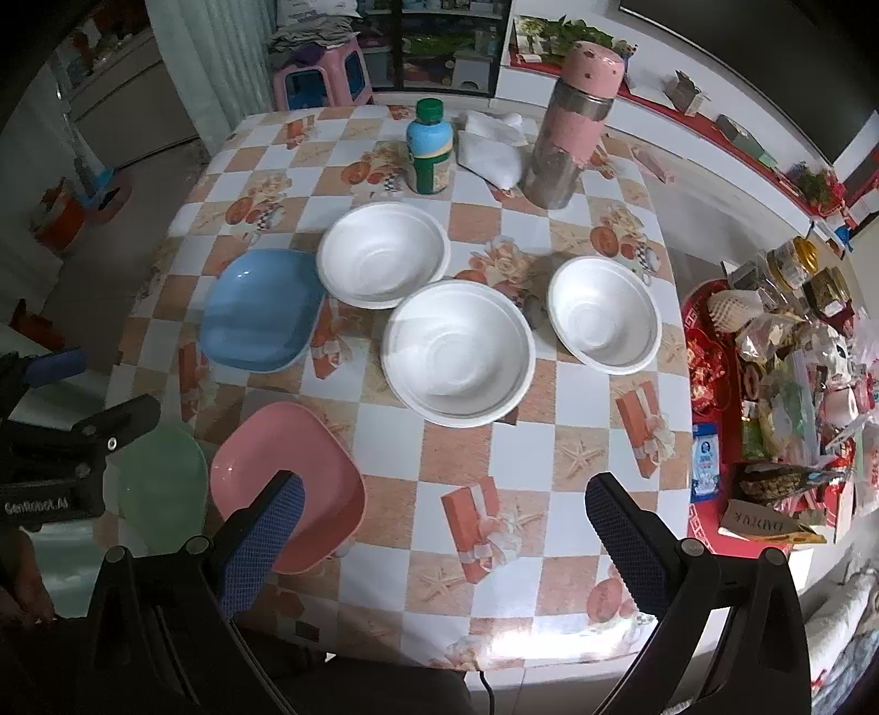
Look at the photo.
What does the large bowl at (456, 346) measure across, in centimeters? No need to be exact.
13 centimeters

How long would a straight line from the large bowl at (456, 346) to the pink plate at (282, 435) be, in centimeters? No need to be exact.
19 centimeters

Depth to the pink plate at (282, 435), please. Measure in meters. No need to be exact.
0.29 meters

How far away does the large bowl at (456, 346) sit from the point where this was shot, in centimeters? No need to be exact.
33 centimeters

